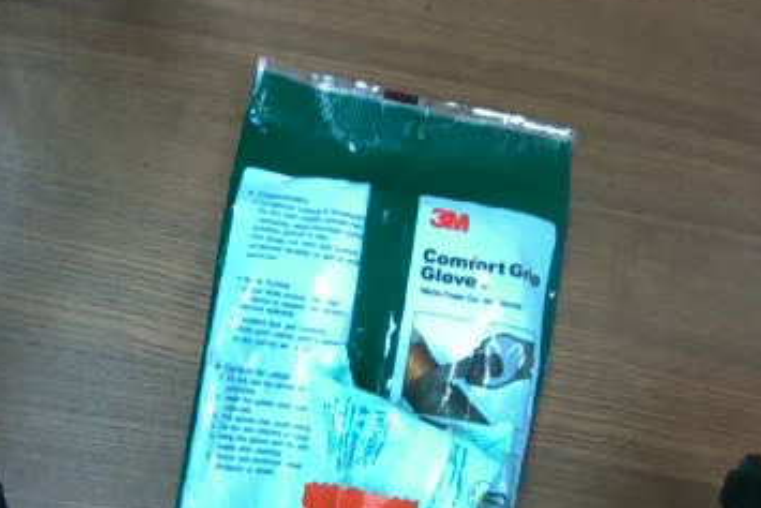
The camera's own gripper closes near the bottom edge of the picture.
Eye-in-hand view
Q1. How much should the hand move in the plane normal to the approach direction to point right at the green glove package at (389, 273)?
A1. 0.3 in to the right and 2.1 in down.

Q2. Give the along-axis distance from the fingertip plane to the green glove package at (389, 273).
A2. 6.6 in.

